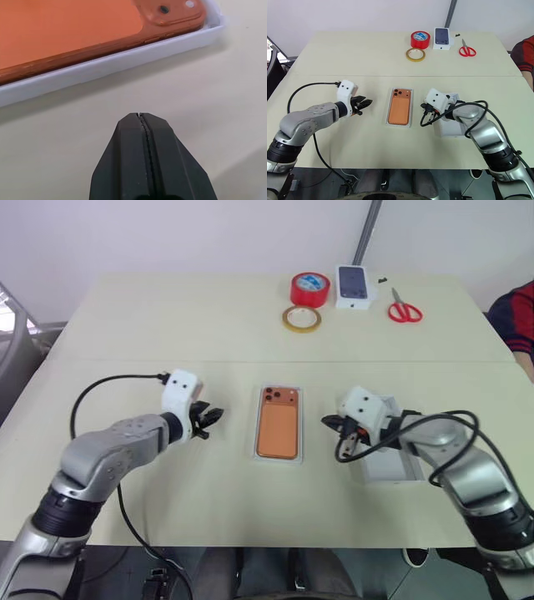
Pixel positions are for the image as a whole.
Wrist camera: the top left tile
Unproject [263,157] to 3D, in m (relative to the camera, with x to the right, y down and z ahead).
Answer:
(0.074, 0.033, 0.144)

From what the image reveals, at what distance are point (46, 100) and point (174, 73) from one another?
0.078 m

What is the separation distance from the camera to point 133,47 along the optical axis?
14.3 centimetres

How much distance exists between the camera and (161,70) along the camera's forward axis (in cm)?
15.2

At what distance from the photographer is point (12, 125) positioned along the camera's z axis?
0.119m

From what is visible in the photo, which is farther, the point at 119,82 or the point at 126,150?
the point at 119,82

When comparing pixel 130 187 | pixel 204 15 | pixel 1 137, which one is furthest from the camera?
pixel 204 15

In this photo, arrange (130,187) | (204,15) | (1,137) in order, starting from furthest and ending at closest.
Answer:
(204,15) → (1,137) → (130,187)

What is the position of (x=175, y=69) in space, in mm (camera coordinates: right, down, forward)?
(26, -19, 154)

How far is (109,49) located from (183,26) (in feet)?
0.169

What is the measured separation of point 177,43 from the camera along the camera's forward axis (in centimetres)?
15.2

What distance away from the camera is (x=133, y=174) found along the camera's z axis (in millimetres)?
61

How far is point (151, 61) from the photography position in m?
0.151

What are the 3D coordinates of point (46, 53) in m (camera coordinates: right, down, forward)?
(-0.044, -0.024, 0.124)

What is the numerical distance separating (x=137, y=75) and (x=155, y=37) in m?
0.025

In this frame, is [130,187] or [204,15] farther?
[204,15]

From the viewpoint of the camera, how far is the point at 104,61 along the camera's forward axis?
133 mm

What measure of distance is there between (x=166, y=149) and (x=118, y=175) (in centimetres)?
1.6

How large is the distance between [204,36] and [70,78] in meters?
0.088

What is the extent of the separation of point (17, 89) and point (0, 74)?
10 mm

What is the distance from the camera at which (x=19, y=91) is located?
11.9 centimetres

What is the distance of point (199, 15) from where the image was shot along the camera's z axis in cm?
16.1

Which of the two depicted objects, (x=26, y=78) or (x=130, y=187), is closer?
(x=130, y=187)
